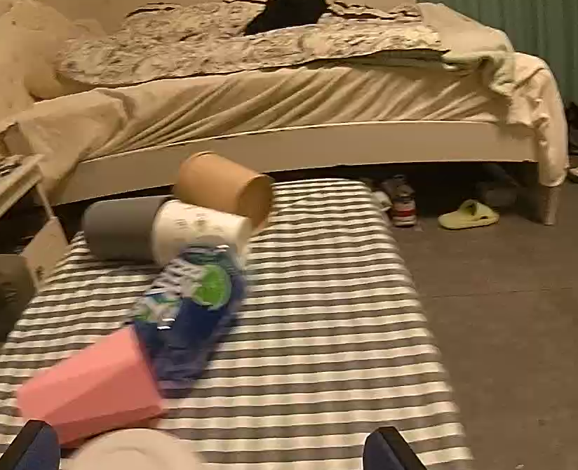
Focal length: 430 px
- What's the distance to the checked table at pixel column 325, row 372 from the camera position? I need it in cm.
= 30.5
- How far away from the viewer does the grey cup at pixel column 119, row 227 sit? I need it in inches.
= 16.9
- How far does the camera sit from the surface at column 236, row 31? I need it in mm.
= 1704
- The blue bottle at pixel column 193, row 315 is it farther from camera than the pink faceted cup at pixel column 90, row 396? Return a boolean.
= true
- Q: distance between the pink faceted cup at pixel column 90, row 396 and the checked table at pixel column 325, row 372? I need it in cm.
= 16.7
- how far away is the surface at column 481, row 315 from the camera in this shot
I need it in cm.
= 108.5
